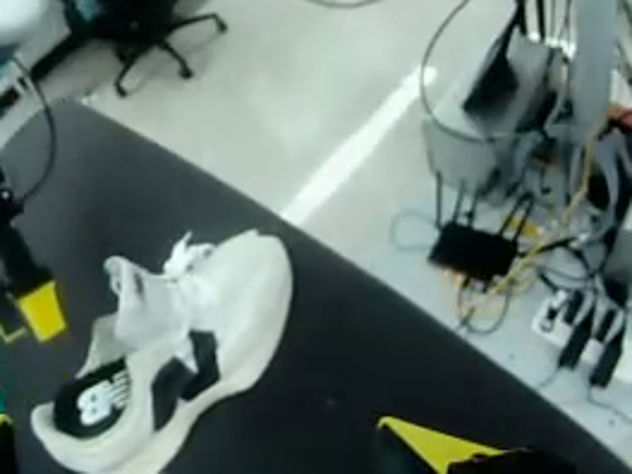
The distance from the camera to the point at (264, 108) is 1.96 metres.
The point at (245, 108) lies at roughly 2.00 metres from the camera.
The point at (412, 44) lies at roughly 1.92 metres from the camera.
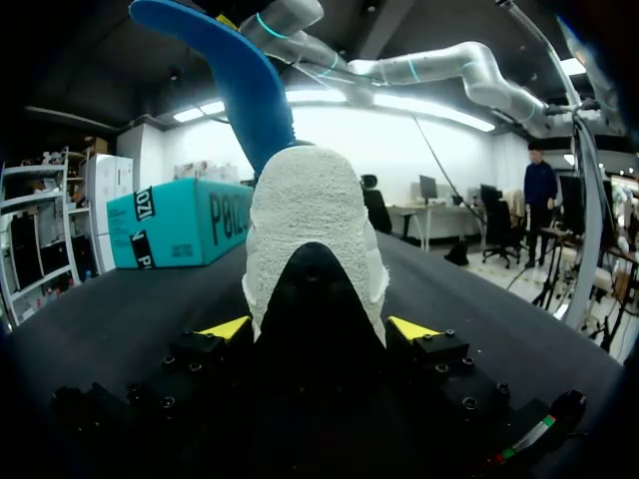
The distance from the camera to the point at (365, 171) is 3.15 metres.
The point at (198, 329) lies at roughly 0.15 metres from the camera.
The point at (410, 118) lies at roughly 3.02 metres from the camera.
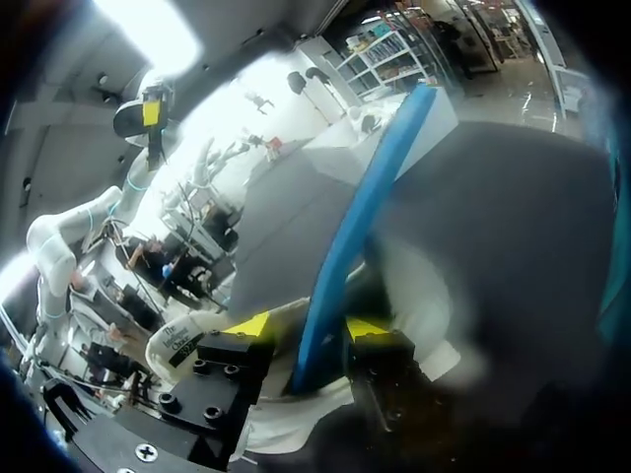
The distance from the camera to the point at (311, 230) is 0.43 metres.
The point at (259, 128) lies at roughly 3.91 metres from the camera.
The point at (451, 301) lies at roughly 0.15 metres from the camera.
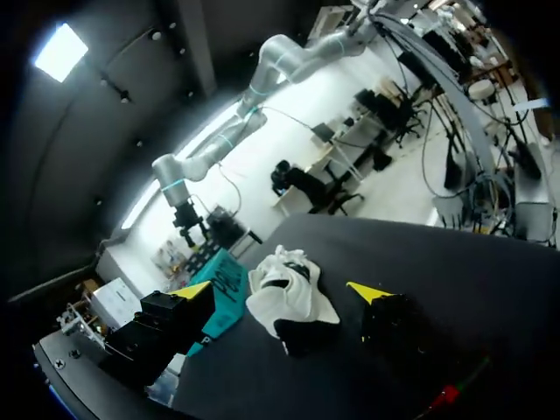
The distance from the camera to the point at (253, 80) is 0.58 metres.
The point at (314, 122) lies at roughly 3.45 metres from the camera.
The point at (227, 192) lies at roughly 3.23 metres from the camera.
